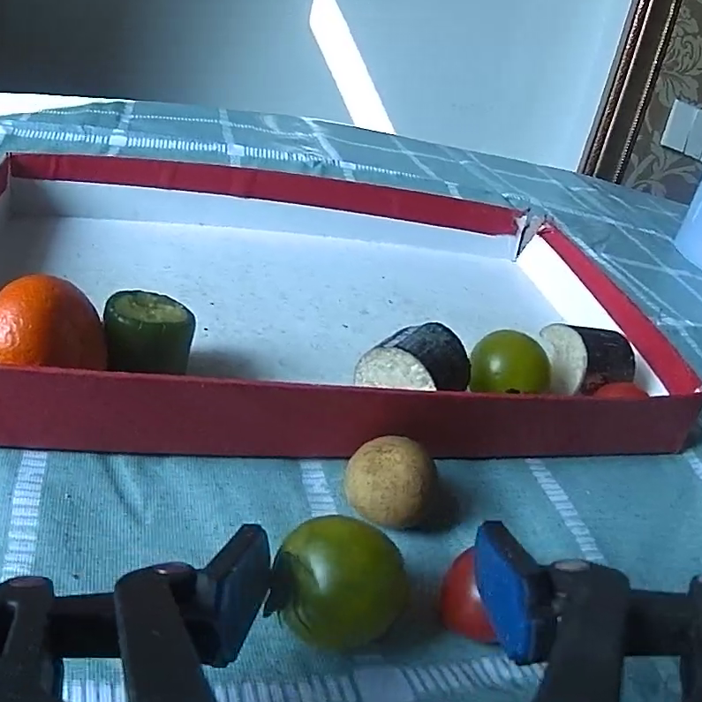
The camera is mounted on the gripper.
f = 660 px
Query: If the green tomato at (343, 575) were picked up and set down at the red tomato at (462, 607), which way would it have moved across the image: left or right?
A. left B. right
Result: B
Query: Is the red tomato at (462, 607) found to the left or right of the red-rimmed white box at (295, 272) in this wrist-cam image?
A. left B. right
Result: B
Query: Judging by the image, which way, down or up, should the red-rimmed white box at (295, 272) go to reach the red tomato at (462, 607)?
A. up B. down
Result: B
Query: In terms of width, is the green tomato at (343, 575) smaller than 0.6 in?
A. Yes B. No
Result: B
Query: Would carrying the green tomato at (343, 575) to the red-rimmed white box at (295, 272) move it farther from the camera or closer to the camera?
A. farther B. closer
Result: A
Query: Is the red tomato at (462, 607) supposed to come closer to the camera or go farther from the camera to get to the red-rimmed white box at (295, 272)?
A. closer B. farther
Result: B
